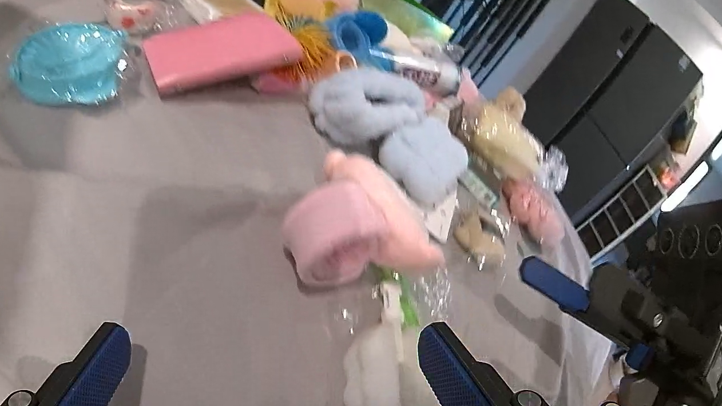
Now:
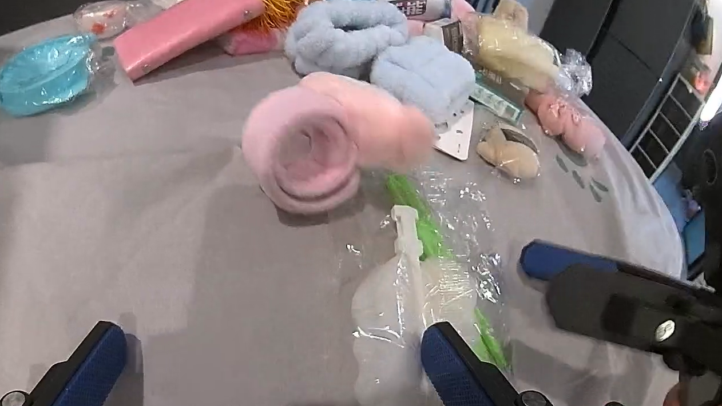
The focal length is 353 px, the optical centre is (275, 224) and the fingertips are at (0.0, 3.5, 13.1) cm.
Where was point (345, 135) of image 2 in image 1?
[378, 245]
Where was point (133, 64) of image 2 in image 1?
[164, 80]
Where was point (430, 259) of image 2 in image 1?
[409, 329]
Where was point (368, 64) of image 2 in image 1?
[382, 138]
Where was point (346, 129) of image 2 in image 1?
[381, 243]
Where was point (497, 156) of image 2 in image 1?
[471, 243]
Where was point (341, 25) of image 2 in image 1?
[370, 97]
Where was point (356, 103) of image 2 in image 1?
[396, 221]
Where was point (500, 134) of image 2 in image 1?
[477, 222]
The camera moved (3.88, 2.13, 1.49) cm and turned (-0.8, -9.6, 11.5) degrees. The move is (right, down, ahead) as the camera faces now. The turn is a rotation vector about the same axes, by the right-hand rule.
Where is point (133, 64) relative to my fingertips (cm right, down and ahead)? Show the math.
Same point in image 1: (164, 80)
Lens distortion: too large to triangulate
Estimated depth: about 19.5 cm
Right of the camera: about -9.0 cm
Down from the camera: about -10.1 cm
From the fingertips = (right, down, depth) - fingertips = (-9.0, -10.1, 19.5) - (0.0, 3.5, 13.1) = (-9.0, -13.6, 6.4) cm
Between the fingers? no
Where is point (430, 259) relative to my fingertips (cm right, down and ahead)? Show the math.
Same point in image 1: (409, 329)
Lens distortion: too large to triangulate
Estimated depth: about 13.2 cm
Right of the camera: about 6.2 cm
Down from the camera: about 1.4 cm
From the fingertips = (right, down, depth) - fingertips = (6.2, 1.4, 13.2) - (0.0, 3.5, 13.1) = (6.2, -2.1, 0.1) cm
Between the fingers? no
